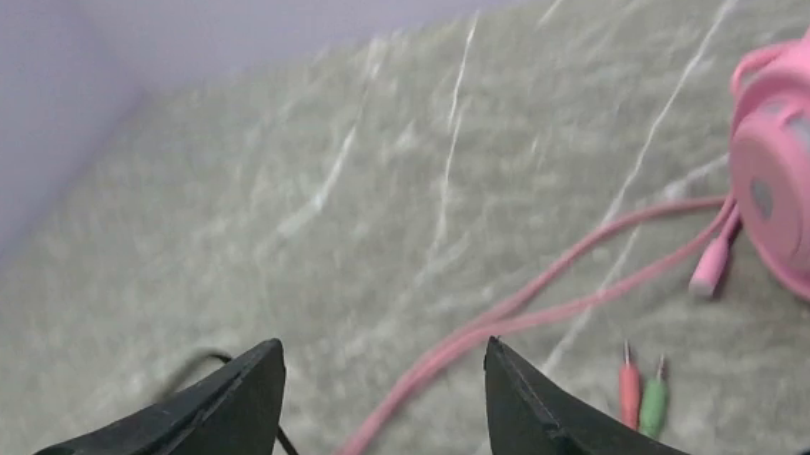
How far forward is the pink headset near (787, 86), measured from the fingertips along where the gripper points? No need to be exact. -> 4 inches
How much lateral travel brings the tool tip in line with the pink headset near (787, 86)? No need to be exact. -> right: 6 inches
